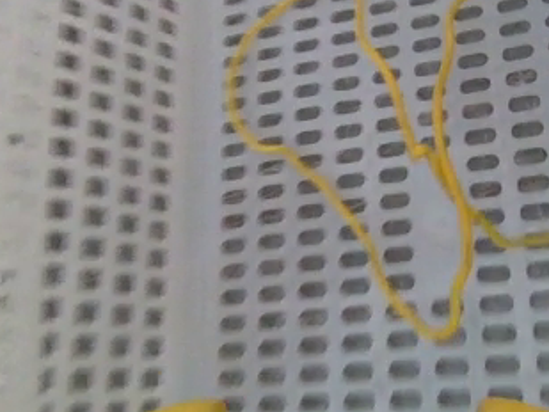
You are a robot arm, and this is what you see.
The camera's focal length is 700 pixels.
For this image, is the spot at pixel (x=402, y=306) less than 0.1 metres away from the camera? no
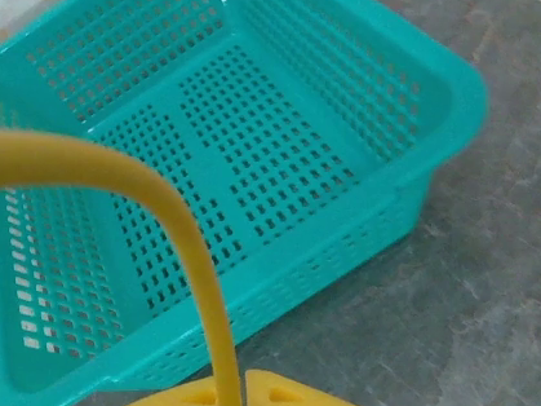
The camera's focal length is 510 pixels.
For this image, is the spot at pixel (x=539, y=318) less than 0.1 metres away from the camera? no
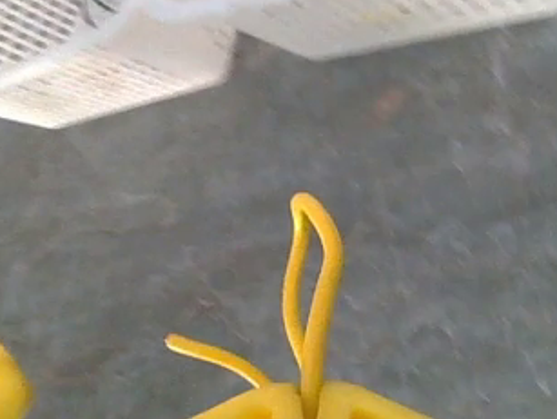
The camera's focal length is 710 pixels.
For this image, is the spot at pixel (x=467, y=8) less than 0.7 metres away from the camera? yes
